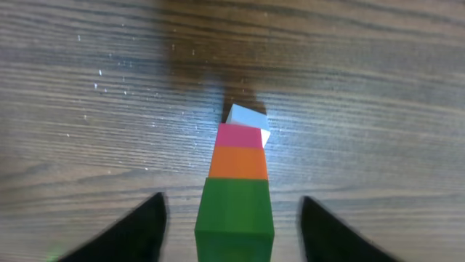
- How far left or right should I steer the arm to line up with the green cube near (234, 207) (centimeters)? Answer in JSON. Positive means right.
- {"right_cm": 0.1}
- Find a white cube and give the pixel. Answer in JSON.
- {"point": [248, 116]}
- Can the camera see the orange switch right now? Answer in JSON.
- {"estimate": false}
